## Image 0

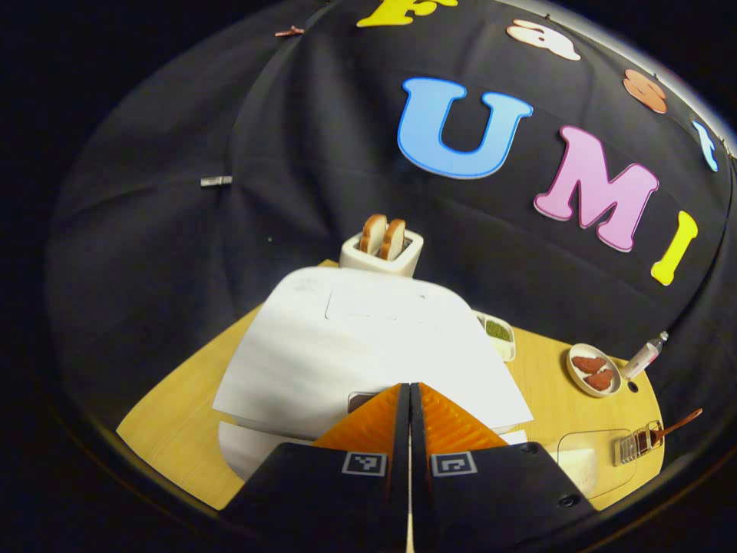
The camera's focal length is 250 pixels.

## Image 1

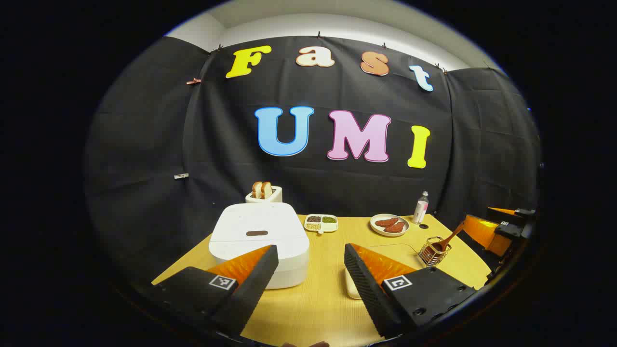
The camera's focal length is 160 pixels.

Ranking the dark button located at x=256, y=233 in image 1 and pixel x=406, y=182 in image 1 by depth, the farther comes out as pixel x=406, y=182 in image 1.
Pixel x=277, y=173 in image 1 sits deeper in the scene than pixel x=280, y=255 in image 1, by 59 cm.
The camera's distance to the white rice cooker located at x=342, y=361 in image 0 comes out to 19 cm.
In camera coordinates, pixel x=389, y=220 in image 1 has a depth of 69 cm.
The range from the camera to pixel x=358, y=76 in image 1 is 68 cm.
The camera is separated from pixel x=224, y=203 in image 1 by 87 cm.
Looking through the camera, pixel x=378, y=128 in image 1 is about 75 cm away.
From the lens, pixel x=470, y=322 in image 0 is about 25 cm away.
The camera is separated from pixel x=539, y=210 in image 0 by 47 cm.
